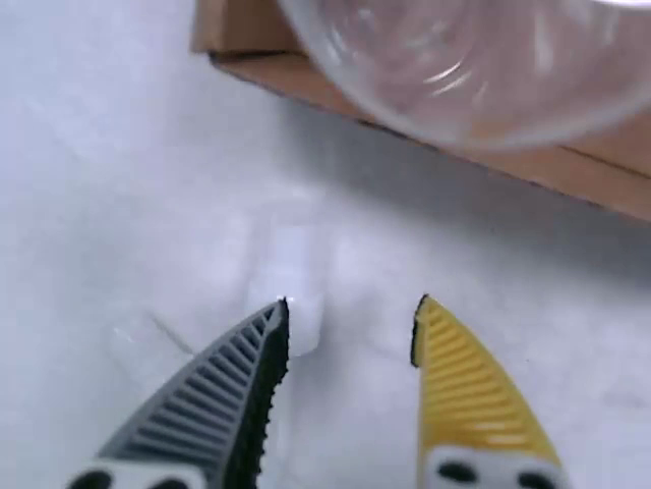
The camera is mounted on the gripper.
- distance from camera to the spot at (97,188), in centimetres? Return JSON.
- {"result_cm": 15.7}
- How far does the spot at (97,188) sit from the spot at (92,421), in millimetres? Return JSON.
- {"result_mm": 106}
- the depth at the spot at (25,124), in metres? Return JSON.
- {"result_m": 0.151}
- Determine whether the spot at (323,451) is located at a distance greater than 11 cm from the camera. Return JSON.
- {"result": true}
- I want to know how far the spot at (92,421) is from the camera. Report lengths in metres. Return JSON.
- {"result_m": 0.199}
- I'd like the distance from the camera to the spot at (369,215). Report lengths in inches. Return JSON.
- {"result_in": 5.9}
